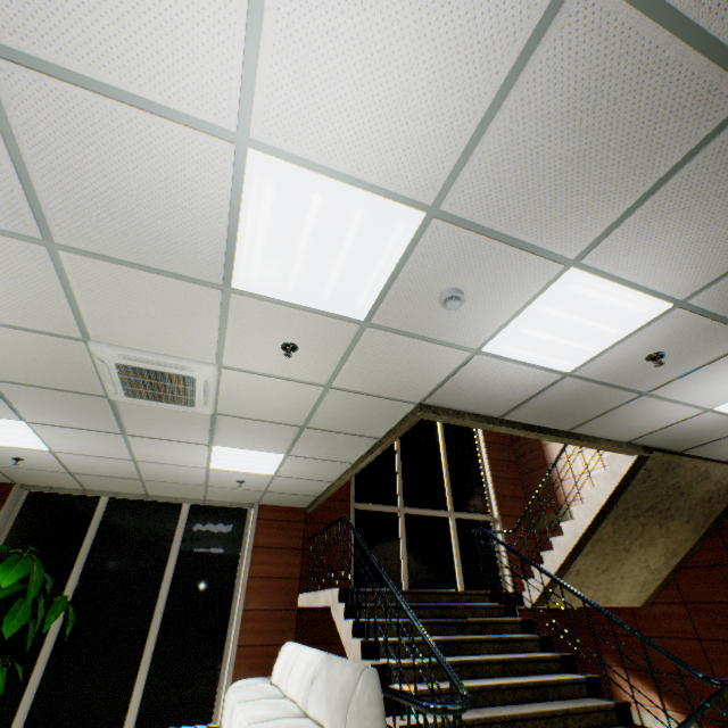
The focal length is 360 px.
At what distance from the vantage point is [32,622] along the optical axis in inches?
197

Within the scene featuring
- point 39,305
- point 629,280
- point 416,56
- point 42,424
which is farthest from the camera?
point 42,424

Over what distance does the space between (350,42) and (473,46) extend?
1.55 ft

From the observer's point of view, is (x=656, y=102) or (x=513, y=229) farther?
(x=513, y=229)

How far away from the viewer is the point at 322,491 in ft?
22.0

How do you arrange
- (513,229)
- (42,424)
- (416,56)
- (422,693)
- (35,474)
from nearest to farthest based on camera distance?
(416,56) → (513,229) → (422,693) → (42,424) → (35,474)

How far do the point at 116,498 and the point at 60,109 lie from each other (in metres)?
7.07

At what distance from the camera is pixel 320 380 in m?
3.43

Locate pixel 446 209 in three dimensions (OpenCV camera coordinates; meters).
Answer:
(0.45, -0.84, 1.97)

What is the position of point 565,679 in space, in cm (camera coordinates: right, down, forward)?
(222, 347, 400)

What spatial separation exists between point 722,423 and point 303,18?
5.63 m

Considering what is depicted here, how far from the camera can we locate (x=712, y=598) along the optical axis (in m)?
5.88

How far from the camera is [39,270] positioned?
2316 millimetres

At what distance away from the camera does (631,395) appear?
12.1 ft

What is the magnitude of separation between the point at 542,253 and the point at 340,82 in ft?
4.83

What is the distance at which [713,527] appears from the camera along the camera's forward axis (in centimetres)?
599

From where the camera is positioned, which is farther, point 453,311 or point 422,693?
point 422,693

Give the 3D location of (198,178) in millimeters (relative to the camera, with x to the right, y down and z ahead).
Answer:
(-830, -933, 1826)

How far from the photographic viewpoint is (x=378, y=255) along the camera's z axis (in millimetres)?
2225

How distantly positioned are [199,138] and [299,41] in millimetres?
614

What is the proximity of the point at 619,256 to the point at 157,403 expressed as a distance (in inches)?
160

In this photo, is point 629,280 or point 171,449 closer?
point 629,280

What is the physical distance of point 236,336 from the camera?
2877 millimetres
